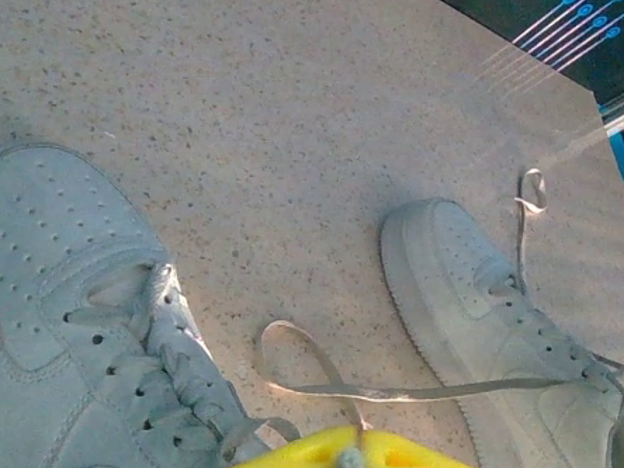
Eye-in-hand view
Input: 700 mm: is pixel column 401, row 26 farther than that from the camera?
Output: no
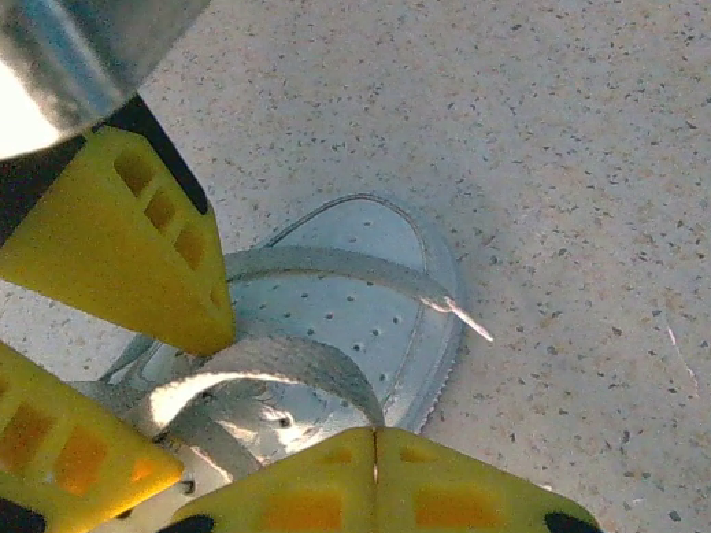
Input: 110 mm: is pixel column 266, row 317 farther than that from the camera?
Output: yes
